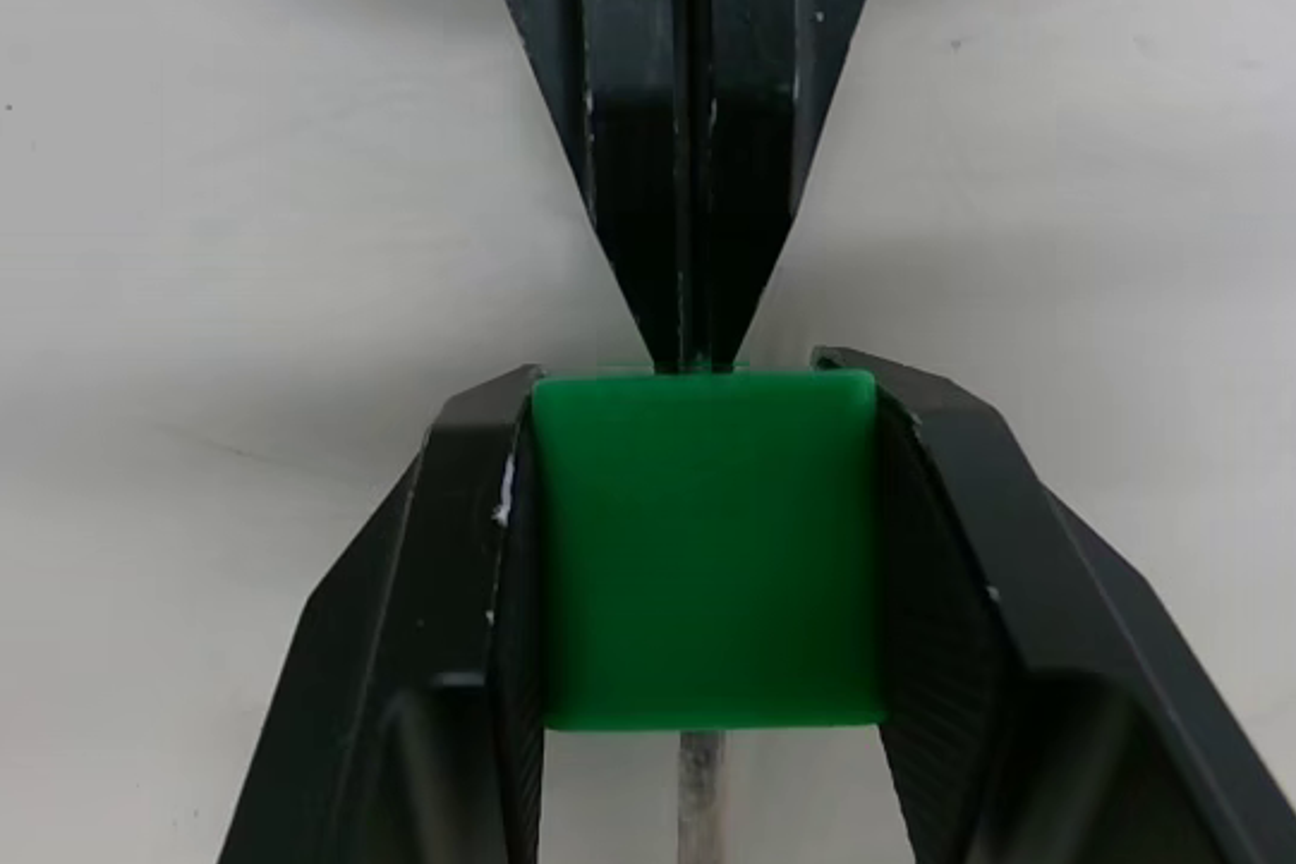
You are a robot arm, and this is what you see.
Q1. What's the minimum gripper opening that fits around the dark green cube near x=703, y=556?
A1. 2.7cm

